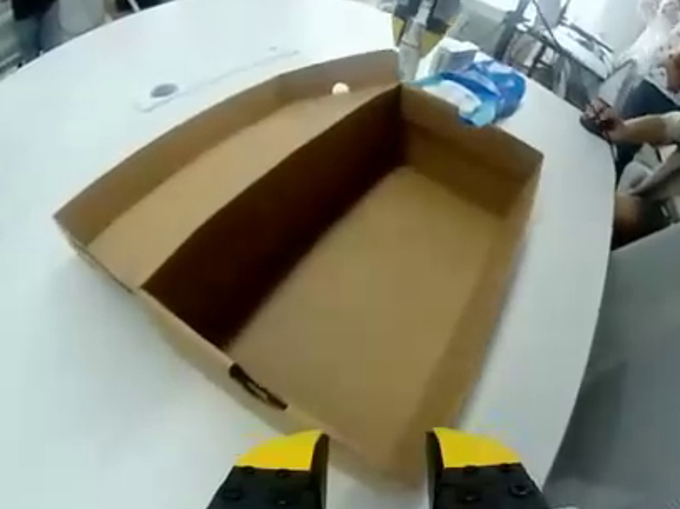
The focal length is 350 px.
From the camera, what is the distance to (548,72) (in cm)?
195.6

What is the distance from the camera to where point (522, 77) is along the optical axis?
52.1 centimetres

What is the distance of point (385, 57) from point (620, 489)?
0.44 meters

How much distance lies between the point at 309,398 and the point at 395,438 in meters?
0.06

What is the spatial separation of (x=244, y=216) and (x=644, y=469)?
1.121 feet

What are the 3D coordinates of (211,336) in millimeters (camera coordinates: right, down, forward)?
(-88, 53, 222)

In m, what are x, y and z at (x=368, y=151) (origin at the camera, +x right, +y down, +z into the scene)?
(0.025, -0.098, 0.324)

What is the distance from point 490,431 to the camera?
0.21 m

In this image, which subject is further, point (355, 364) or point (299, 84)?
point (299, 84)

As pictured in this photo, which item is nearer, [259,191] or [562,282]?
[259,191]

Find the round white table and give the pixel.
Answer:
(14,381)

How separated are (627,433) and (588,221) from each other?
0.29 metres

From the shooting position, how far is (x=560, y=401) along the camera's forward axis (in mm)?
228

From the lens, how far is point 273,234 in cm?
24.6

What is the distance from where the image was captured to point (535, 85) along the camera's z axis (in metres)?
0.67

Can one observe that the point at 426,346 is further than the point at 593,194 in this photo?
No

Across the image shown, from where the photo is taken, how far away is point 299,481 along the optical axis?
76 mm

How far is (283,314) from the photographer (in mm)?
242

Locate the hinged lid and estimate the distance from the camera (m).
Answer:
(206, 156), 0.315 m

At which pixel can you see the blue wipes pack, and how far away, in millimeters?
(480, 89), 474 millimeters

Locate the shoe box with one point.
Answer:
[333,256]
